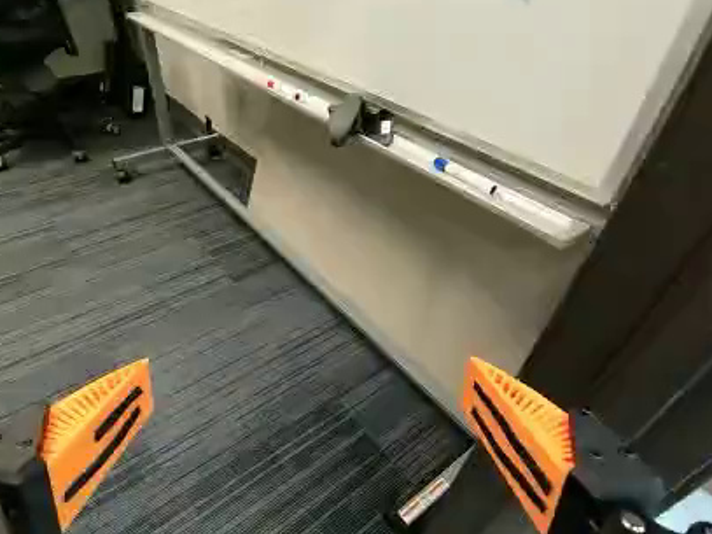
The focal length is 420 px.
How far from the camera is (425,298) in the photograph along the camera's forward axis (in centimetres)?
117.4

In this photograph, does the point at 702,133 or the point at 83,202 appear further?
the point at 83,202

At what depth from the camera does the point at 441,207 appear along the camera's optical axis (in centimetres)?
103.9

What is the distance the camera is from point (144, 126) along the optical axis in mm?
2389

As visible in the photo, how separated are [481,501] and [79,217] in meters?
1.814

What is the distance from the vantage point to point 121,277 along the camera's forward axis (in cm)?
140.8

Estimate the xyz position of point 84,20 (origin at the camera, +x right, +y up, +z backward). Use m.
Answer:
(-1.773, 1.623, -2.519)

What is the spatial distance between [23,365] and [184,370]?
47.6cm

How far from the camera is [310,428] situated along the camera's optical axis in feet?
3.576

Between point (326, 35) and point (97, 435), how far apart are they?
927 mm

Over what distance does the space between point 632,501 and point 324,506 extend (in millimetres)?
974

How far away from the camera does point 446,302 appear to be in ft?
3.701

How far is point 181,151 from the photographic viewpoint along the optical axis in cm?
192.5

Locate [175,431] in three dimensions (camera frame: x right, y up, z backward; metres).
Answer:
(-0.469, -0.428, -1.020)

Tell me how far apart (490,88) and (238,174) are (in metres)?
1.605

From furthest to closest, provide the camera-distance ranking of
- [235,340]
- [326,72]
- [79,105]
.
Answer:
[79,105] → [235,340] → [326,72]

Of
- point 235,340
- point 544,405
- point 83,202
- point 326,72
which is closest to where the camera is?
point 544,405

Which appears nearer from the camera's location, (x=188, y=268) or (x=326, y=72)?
(x=326, y=72)

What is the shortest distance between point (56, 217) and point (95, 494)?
1262 mm

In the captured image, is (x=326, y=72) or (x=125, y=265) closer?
(x=326, y=72)

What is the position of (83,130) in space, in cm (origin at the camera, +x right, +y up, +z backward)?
(-162.1, 81.6, -228.3)

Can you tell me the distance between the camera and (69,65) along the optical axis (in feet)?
8.509

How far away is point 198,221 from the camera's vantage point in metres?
1.723
